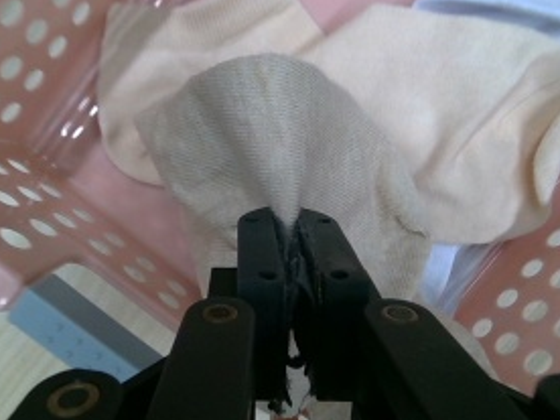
How far back from the lens is the spot at pixel 494,226?
6.8 inches
The spot at pixel 98,232 is how far from the camera?
6.3 inches
Where along the depth axis is the spot at pixel 386,94, counting from the camera?
6.6 inches
How far does the camera sit from the cream sock at 465,110?
6.5 inches
Looking at this photo, would you say the spot at pixel 252,335 is nearer to the camera than the beige-grey sock at 276,132?
yes
Which has the larger distance to the camera, the spot at pixel 366,128 or the spot at pixel 143,59?
the spot at pixel 143,59
